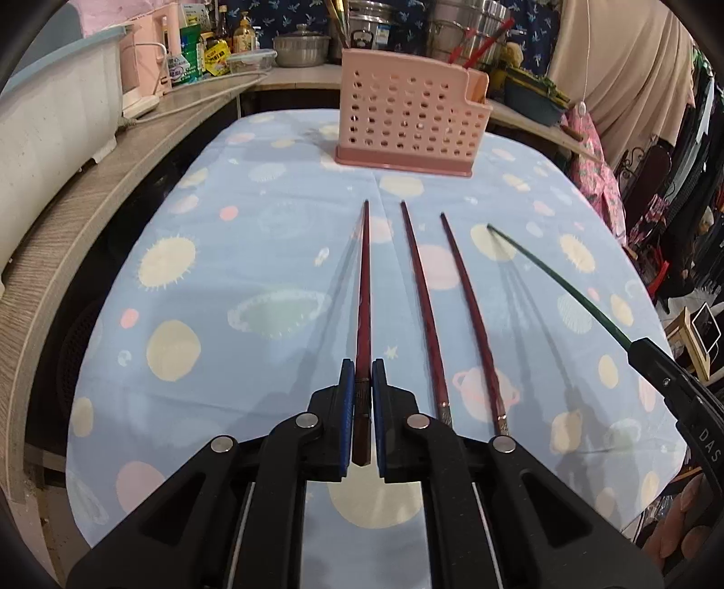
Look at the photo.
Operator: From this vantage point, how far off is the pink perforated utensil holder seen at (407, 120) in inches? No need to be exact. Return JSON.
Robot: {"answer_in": 11}
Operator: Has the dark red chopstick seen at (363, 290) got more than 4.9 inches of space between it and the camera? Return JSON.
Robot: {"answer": true}
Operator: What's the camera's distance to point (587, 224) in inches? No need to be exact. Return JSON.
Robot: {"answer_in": 13}
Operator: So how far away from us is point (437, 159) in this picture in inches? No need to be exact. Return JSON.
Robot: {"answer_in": 12}
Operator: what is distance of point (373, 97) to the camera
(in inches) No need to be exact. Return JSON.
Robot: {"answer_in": 10}
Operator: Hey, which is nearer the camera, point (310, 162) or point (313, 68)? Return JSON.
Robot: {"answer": "point (310, 162)"}
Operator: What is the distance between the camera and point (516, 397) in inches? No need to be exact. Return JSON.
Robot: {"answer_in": 7}
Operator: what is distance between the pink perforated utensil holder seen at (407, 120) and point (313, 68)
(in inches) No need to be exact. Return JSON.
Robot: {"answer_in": 25}
